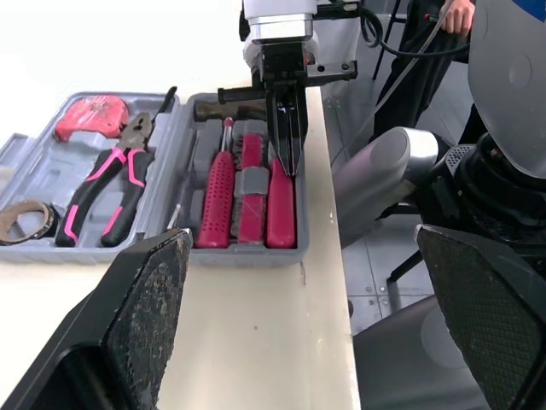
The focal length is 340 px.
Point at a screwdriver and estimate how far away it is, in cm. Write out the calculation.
Pixel: (218, 198)
Edge pixels: (208, 182), (234, 184)
Span in pixels = √((234 - 208)² + (184 - 182)²) = 26 px
Actual span ≈ 2.1 cm
Depth = focal length × actual span / span in pixels = 340 × 2.1 / 26 = 27.5 cm
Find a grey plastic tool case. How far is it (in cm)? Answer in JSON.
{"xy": [49, 166], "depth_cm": 28.5}
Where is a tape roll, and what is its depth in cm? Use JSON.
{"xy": [8, 217], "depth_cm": 24.3}
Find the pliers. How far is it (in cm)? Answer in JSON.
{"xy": [130, 153], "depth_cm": 28.9}
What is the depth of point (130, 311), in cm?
6.2
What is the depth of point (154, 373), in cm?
7.2
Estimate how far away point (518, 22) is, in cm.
19.4
